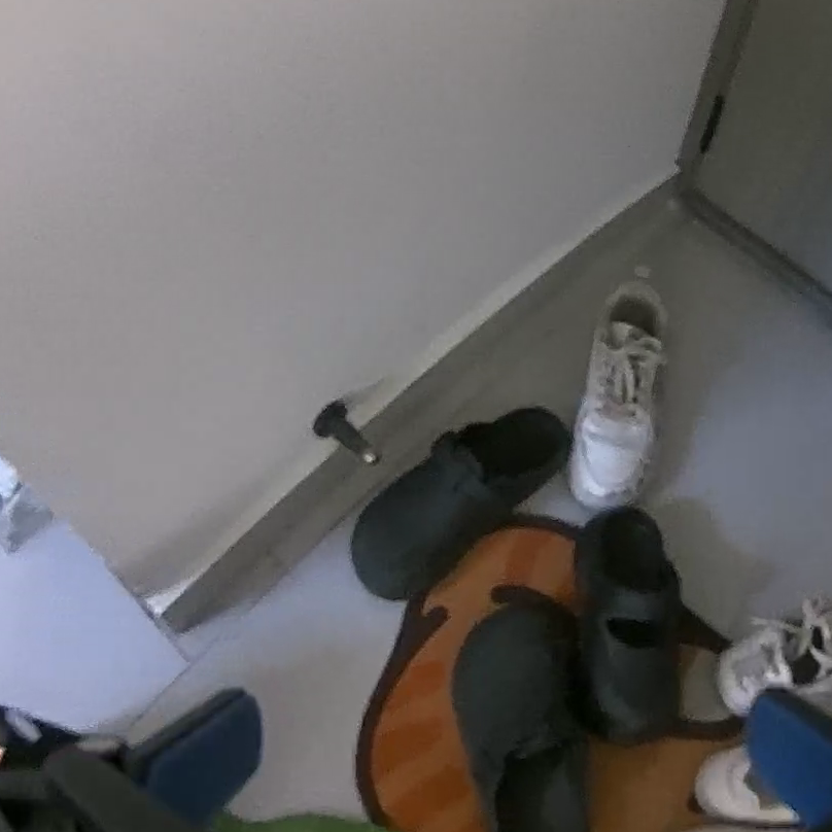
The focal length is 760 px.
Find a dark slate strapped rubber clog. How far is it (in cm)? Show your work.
Position in the image: (626, 577)
Edge pixels: (626, 508), (630, 743)
Apparent size = sqrt((630 - 626)**2 + (743 - 508)**2) = 235 px
Real size ~ 25.3 cm
Distance = focal length * real size / apparent size = 760 * 25.3 / 235 = 81.8 cm
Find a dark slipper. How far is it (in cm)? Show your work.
Position in the image: (420, 525)
Edge pixels: (424, 461), (488, 532)
Apparent size = sqrt((488 - 424)**2 + (532 - 461)**2) = 96 px
Real size ~ 10.2 cm
Distance = focal length * real size / apparent size = 760 * 10.2 / 96 = 80.7 cm
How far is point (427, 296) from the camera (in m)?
0.76
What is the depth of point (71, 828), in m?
0.08
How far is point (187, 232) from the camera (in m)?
0.44
